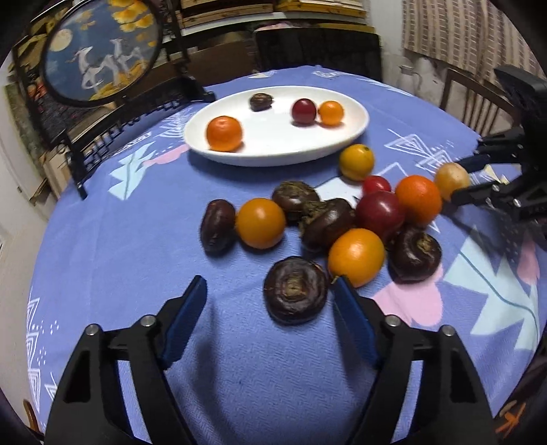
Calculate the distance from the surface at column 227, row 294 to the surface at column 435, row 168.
27.0 cm
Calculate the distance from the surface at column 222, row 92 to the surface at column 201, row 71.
68.2 cm
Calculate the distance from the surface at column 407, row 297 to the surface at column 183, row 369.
16.1 cm
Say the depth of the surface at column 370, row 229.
12.8 cm
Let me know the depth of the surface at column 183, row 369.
10.6 cm
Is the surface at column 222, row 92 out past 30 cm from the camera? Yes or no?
yes
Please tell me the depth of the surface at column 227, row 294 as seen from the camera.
14.0 cm
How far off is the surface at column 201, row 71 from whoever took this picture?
89.8 cm
